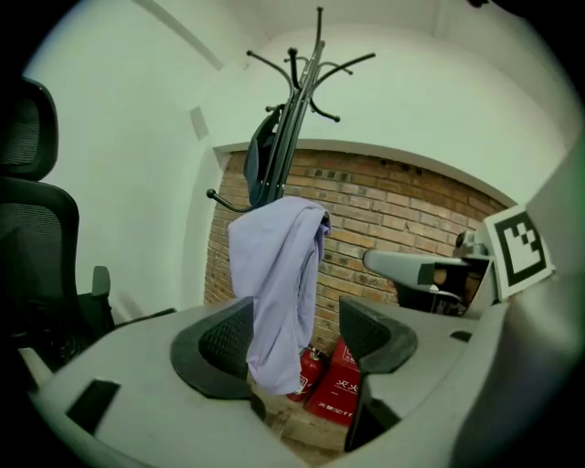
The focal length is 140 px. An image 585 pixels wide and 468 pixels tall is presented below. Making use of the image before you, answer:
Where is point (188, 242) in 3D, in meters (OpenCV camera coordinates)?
(-0.717, 0.069, 0.808)

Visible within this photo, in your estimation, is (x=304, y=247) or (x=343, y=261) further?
(x=343, y=261)

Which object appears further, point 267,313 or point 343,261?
point 343,261

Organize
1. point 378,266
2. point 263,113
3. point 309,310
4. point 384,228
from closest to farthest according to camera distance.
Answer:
1. point 378,266
2. point 309,310
3. point 384,228
4. point 263,113

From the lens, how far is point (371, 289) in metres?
0.569

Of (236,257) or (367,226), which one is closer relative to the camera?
(236,257)

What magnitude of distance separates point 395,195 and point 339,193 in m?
0.267

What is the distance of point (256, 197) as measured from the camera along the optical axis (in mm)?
288

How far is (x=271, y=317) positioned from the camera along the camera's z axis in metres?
0.189

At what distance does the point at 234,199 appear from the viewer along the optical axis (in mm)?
872

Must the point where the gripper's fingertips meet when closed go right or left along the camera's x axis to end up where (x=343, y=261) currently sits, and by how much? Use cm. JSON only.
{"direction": "right", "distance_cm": 22.5}

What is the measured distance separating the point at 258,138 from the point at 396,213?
0.626m

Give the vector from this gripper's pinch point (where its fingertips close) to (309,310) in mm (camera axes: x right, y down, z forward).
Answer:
(21, 92, 127)

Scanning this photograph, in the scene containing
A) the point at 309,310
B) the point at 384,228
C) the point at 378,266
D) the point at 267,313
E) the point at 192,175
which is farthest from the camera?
the point at 192,175

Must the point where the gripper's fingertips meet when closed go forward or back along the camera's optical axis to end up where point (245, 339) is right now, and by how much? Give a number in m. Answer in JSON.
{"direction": "back", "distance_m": 0.038}

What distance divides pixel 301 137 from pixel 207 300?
127.7cm

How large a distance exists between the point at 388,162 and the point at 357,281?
0.596 metres

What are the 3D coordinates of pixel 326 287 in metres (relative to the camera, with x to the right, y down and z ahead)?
(0.162, 0.271, 0.644)

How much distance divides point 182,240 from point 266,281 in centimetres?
90.6

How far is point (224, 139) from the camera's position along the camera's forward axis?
2.438 feet

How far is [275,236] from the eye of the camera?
209 mm

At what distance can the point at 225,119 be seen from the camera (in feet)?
2.496

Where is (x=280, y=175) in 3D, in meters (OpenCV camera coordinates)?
(-0.030, -0.125, 0.284)

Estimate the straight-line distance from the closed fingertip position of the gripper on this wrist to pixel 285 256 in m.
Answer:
0.102

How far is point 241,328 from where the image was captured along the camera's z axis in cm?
6.8

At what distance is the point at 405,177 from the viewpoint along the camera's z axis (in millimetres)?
526

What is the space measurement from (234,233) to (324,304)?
616 millimetres
